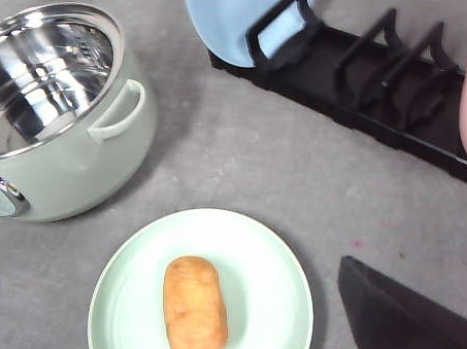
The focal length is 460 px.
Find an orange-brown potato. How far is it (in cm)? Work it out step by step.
Position in the image: (194, 307)
Edges: (163, 313), (224, 304)
Size in pixels = sqrt((224 - 163)^2 + (313 - 304)^2) = 62 px
Actual size: about 5.1 cm
Distance = focal length * actual size / size in pixels = 460 * 5.1 / 62 = 37.8 cm
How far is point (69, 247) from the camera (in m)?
0.516
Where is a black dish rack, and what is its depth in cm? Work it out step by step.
Position in the image: (389, 93)
Edges: (346, 126), (395, 18)
Size in pixels = sqrt((395 - 346)^2 + (126 - 18)^2) = 119 px
Actual size: about 12.8 cm
Distance = focal length * actual size / size in pixels = 460 * 12.8 / 119 = 49.5 cm
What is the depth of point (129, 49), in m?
0.498
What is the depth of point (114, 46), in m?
0.496
